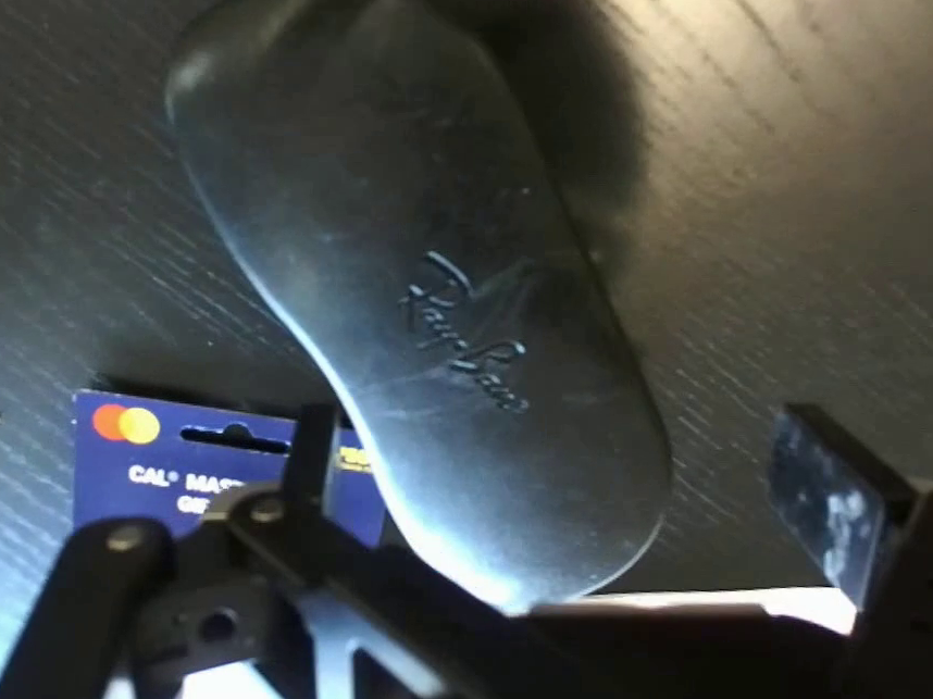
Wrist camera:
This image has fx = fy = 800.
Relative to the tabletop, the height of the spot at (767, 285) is 0.0 cm.
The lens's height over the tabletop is 21.2 cm.
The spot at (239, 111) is 4.3 cm above the tabletop.
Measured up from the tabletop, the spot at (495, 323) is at 4.6 cm.
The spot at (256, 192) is 4.3 cm above the tabletop.
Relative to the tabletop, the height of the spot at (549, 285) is 4.6 cm.
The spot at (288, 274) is 4.2 cm above the tabletop.
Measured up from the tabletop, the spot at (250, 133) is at 4.4 cm.
